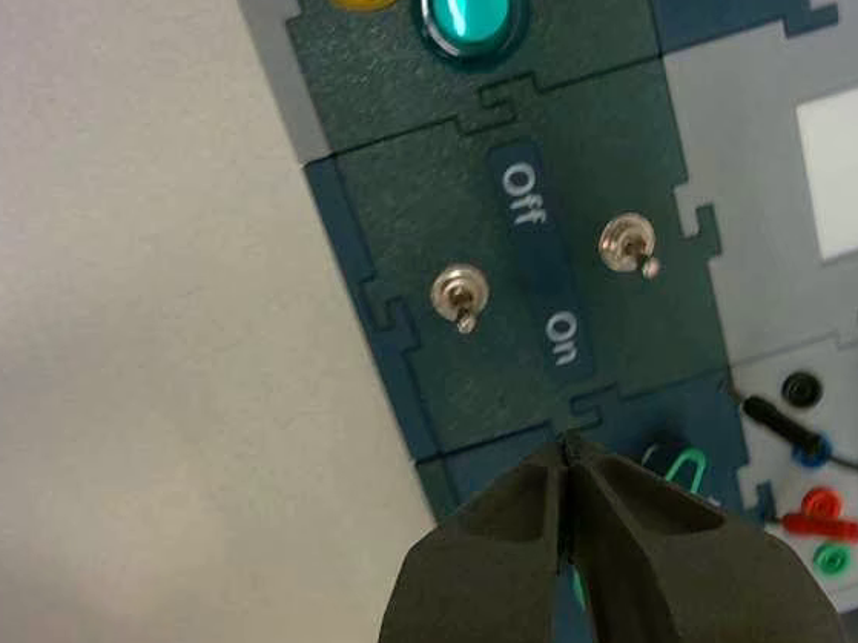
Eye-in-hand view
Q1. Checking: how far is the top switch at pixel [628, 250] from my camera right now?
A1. 20cm

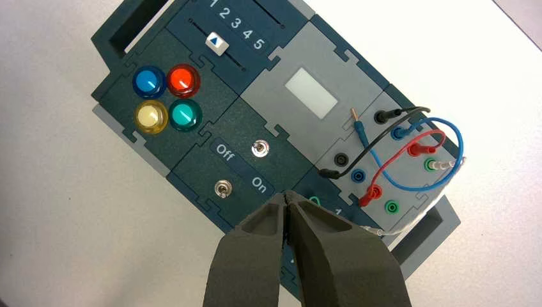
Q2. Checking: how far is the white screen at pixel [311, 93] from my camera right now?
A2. 26cm

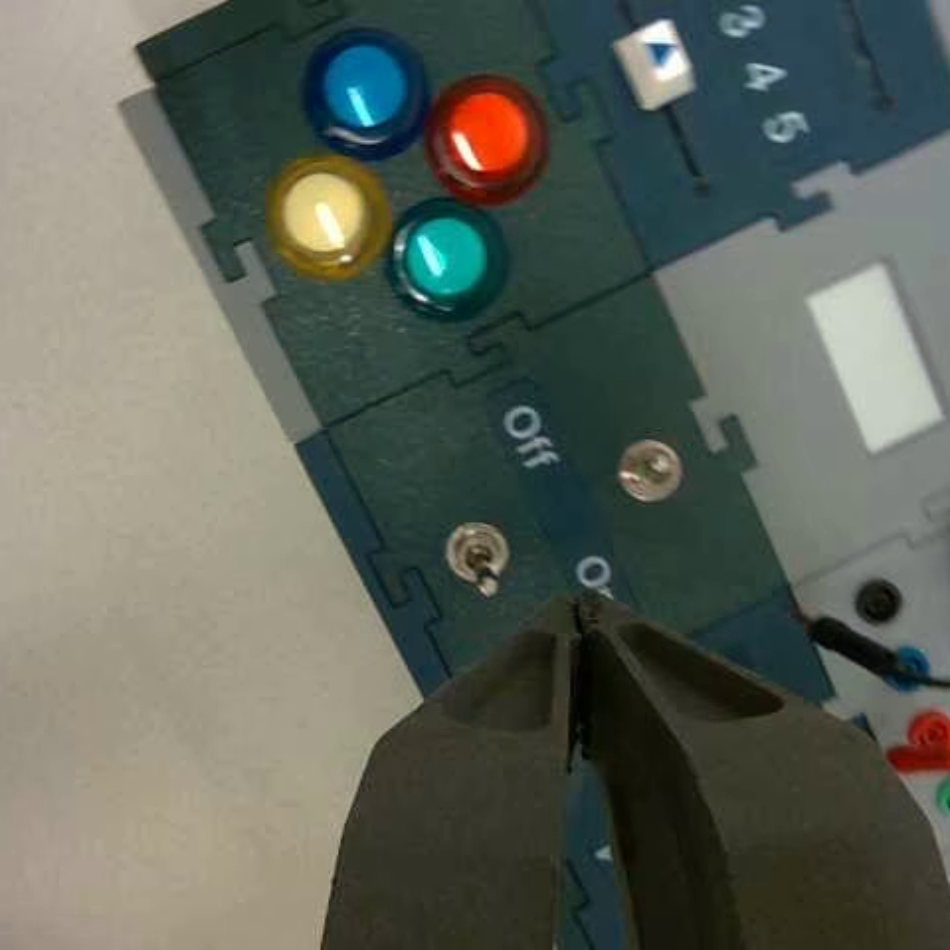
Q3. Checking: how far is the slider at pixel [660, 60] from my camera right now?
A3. 21cm

